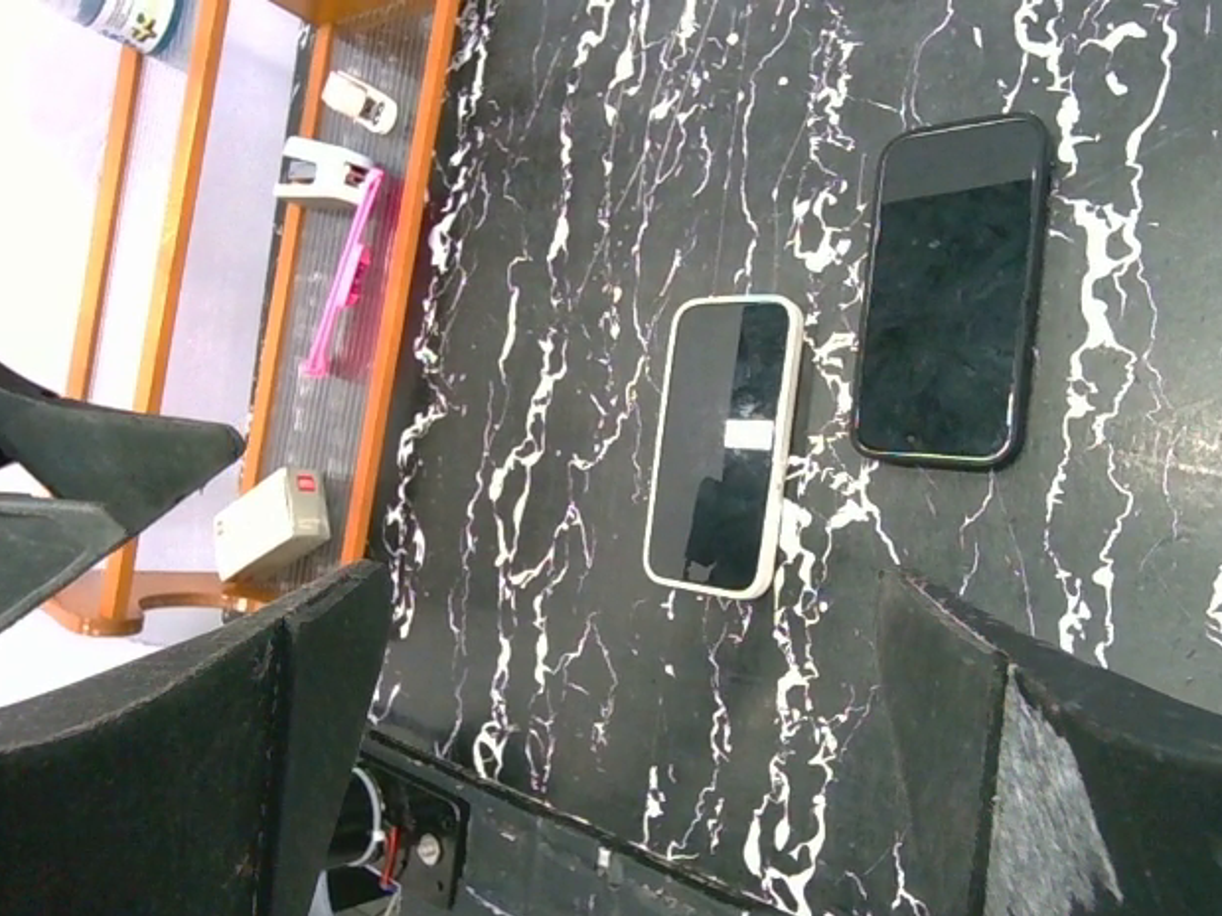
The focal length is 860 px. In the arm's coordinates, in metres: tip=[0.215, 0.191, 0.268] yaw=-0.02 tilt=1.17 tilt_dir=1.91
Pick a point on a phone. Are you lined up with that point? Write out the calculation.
Phone: pixel (962, 172)
Spot straight below the gripper: (1048, 602)
Offset right in the image: about -0.017 m
Offset up in the image: about 0.187 m
Image right, in the arm's axes = (cos(yaw), sin(yaw)) = (cos(-0.02), sin(-0.02)) = (1.000, -0.020)
Image up, in the arm's axes = (-sin(yaw), cos(yaw)) = (0.020, 1.000)
Move = offset right * image right + offset up * image up = -0.017 * (1.000, -0.020) + 0.187 * (0.020, 1.000) = (-0.013, 0.187) m
New position = tip + move = (0.215, 0.191) + (-0.013, 0.187) = (0.202, 0.378) m
Distance to move = sqrt((-0.013)^2 + 0.187^2) = 0.187 m
Lined up (within 0.02 m)? 0.187 >= 0.02, so no
